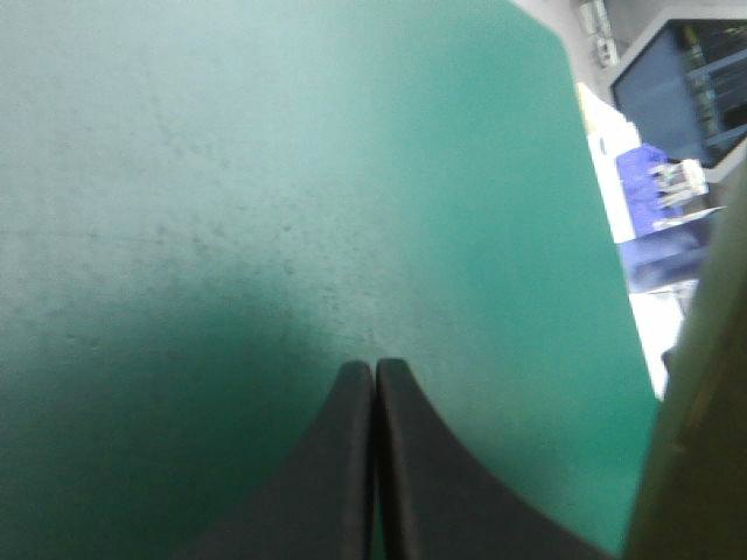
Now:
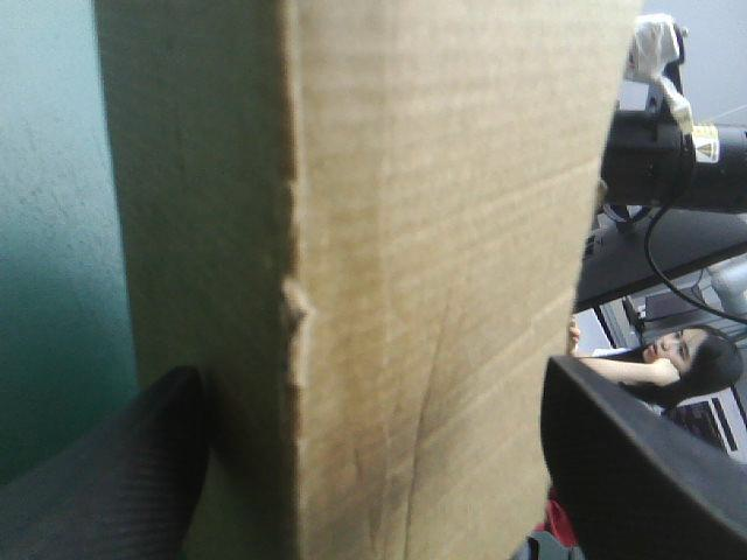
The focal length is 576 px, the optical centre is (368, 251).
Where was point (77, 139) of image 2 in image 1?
[386, 193]
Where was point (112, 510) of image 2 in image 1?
on the gripper
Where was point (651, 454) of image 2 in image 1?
on the gripper
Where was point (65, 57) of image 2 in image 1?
[385, 123]
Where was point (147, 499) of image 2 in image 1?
on the gripper
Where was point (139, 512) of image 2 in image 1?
on the gripper
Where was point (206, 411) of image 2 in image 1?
on the gripper
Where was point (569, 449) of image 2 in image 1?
on the gripper
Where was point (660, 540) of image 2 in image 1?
on the gripper
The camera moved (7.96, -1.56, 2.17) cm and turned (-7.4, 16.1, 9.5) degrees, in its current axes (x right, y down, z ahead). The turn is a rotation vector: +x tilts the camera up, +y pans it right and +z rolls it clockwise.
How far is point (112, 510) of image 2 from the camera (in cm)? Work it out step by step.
Same point in image 1: it moves with the camera, so can't triangulate
Depth by eye ≈ 8.0 cm
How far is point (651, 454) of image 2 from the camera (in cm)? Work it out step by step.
Same point in image 1: it moves with the camera, so can't triangulate
Depth by eye ≈ 8.0 cm
